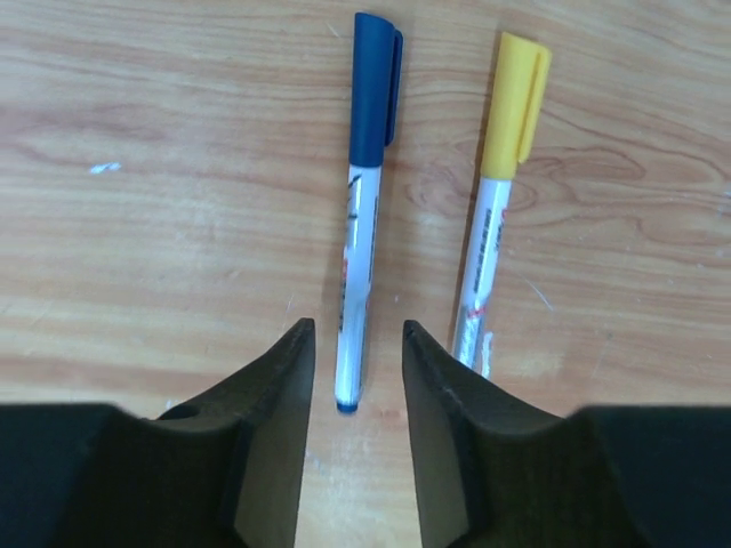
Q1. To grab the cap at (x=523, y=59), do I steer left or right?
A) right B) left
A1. A

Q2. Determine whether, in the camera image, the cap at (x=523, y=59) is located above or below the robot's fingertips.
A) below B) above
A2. B

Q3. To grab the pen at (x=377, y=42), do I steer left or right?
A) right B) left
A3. A

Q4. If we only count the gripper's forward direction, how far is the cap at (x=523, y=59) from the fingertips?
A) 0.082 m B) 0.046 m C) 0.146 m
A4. B

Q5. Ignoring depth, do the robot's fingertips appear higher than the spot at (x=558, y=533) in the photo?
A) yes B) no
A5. A

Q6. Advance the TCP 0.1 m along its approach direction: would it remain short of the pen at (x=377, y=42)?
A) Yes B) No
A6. B

